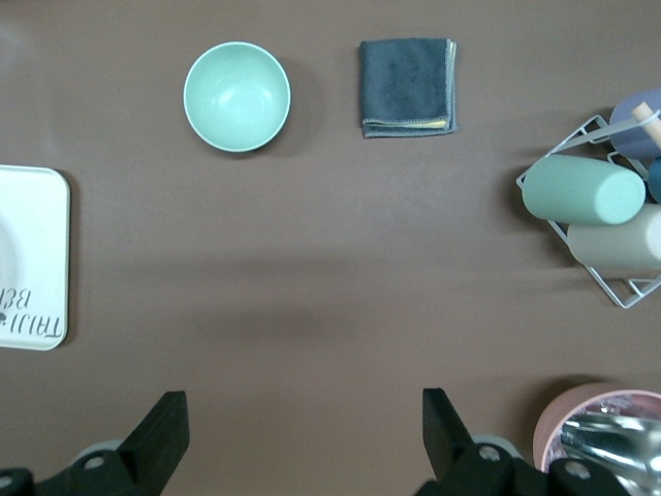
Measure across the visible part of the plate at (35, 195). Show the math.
True size ≈ 26.7 cm
Edge pixels: (35, 167), (35, 349)
Size in the image = 349 − 167 = 182 px
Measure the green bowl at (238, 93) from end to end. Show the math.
True size ≈ 13.6 cm
Edge pixels: (237, 41), (237, 151)
Size in the image = 151 − 41 = 110 px
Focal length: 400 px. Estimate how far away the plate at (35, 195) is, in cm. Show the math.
Depth = focal length × true size / size in the image = 400 × 26.7 / 182 = 58.7 cm
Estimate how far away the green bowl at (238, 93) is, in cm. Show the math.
Depth = focal length × true size / size in the image = 400 × 13.6 / 110 = 49.5 cm
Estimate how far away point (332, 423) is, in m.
0.573
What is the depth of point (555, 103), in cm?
52.0
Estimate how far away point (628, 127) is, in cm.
38.4
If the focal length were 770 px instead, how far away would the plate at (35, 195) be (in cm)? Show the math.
Depth = focal length × true size / size in the image = 770 × 26.7 / 182 = 113.0 cm
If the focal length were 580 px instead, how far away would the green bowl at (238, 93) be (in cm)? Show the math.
Depth = focal length × true size / size in the image = 580 × 13.6 / 110 = 71.7 cm
